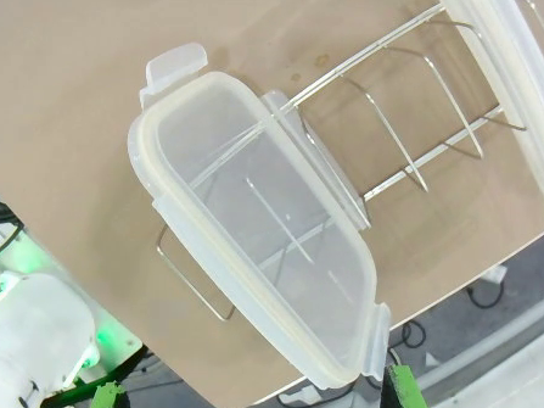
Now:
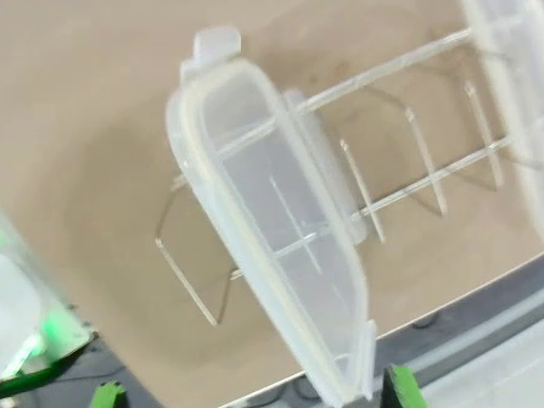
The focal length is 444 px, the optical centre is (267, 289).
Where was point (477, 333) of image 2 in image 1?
[543, 307]
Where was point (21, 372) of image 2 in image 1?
[80, 381]
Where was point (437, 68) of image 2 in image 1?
[417, 45]
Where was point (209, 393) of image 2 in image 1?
[248, 388]
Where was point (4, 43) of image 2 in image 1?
[12, 89]
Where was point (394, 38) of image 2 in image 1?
[368, 22]
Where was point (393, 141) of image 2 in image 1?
[385, 125]
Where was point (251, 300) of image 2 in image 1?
hidden
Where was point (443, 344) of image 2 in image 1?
[510, 321]
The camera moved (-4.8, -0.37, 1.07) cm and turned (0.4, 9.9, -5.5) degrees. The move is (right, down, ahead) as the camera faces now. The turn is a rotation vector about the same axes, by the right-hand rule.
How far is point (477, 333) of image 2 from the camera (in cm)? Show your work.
Match in image 1: (543, 307)
Lens distortion: too large to triangulate
Depth: about 148.2 cm
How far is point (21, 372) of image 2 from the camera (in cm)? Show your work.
Match in image 1: (80, 381)
Lens distortion: too large to triangulate
Depth: about 52.9 cm
